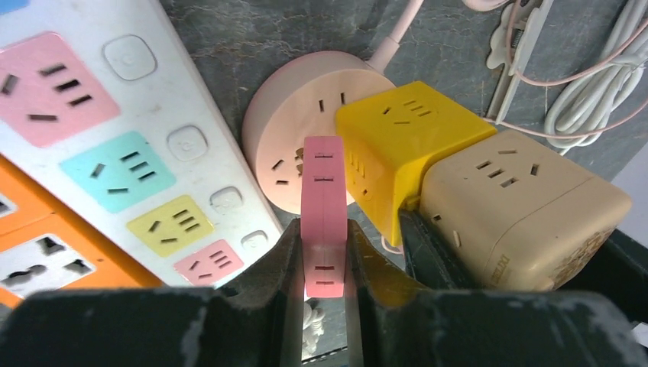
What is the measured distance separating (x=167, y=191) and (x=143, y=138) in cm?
3.1

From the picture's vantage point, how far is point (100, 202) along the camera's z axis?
0.149 metres

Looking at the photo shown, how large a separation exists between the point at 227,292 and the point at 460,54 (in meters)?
0.233

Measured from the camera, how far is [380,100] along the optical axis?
0.582 feet

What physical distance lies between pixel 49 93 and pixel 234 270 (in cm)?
14.1

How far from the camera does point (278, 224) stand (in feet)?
0.704

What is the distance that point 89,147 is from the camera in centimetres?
13.3

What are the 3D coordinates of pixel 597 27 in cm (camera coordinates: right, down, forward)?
(23.8, -13.9, 29.0)

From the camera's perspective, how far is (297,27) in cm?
17.2

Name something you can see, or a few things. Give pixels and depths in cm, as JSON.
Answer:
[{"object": "yellow cube", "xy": [405, 130], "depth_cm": 15.5}, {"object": "flat pink plug", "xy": [324, 206], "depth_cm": 12.8}]

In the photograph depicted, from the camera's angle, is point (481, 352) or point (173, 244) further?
point (173, 244)

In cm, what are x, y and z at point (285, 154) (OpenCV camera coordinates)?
(-2.4, -1.7, 18.1)

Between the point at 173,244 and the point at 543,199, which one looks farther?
the point at 173,244

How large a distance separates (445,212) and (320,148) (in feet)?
0.194

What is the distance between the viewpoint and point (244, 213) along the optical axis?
0.631 ft

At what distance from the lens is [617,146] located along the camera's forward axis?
495 mm

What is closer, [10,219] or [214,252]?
[10,219]

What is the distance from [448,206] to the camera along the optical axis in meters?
0.135
